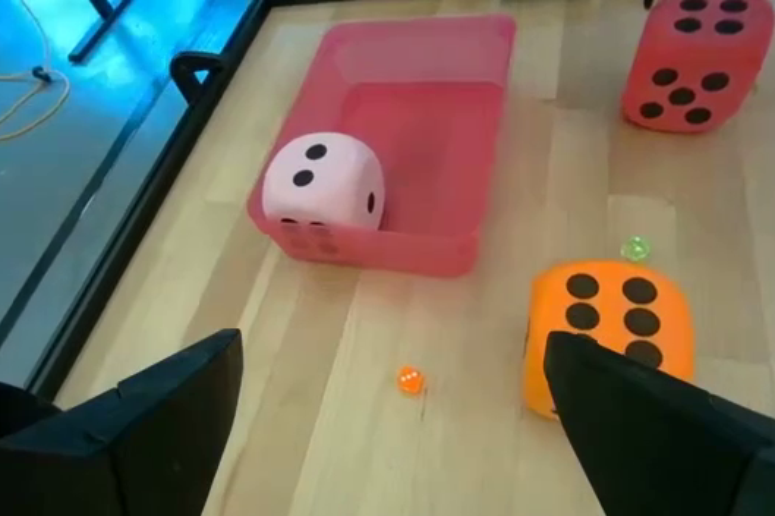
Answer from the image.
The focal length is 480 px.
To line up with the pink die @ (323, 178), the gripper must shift left.
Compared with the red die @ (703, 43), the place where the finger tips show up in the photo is lower.
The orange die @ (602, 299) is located 20 centimeters from the end effector's fingertips.
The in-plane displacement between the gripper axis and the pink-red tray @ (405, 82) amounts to 5 centimeters right and 7 centimeters up.
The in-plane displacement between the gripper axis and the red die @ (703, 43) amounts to 24 centimeters right and 9 centimeters up.
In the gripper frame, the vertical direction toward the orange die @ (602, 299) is down.
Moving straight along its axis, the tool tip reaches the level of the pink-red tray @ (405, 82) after 43 centimeters.
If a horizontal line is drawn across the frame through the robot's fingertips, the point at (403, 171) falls above it.
